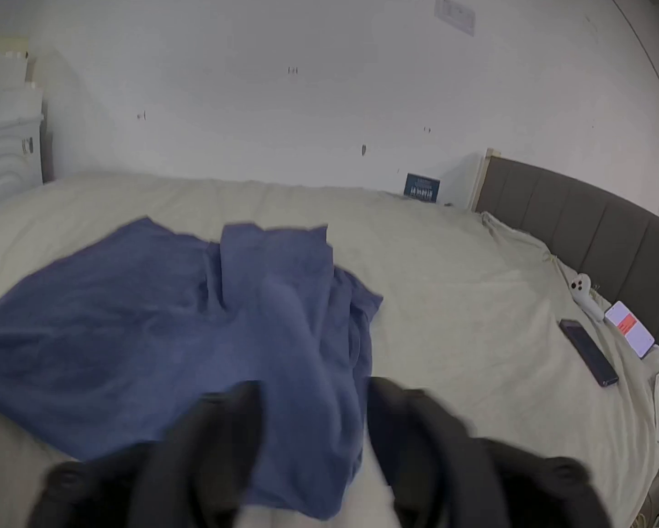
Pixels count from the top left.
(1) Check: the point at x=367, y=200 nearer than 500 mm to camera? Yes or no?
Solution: No
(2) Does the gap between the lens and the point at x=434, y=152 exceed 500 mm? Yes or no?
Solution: Yes
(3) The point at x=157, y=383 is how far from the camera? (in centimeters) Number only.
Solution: 17.6
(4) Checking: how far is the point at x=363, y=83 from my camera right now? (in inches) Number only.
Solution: 34.9
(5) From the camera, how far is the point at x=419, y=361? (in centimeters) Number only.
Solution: 25.4
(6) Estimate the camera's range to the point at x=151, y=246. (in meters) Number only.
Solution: 0.329
